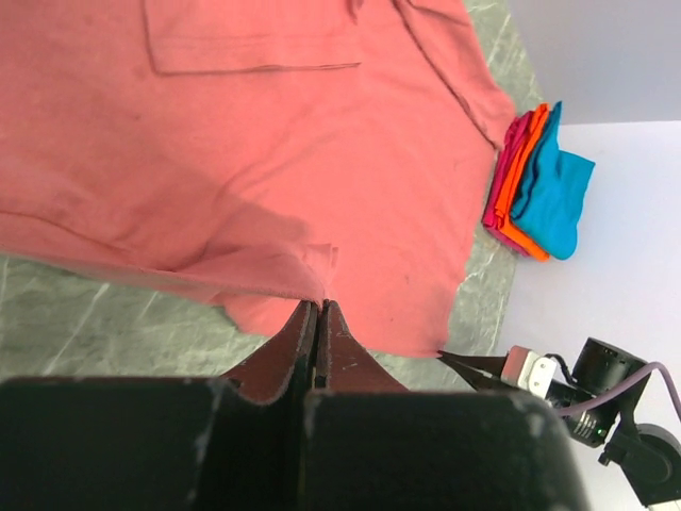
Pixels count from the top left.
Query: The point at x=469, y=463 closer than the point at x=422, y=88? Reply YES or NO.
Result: YES
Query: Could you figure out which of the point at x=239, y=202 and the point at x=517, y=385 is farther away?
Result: point at x=517, y=385
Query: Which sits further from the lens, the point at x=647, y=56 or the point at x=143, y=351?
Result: point at x=647, y=56
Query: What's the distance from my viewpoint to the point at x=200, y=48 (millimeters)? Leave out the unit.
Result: 257
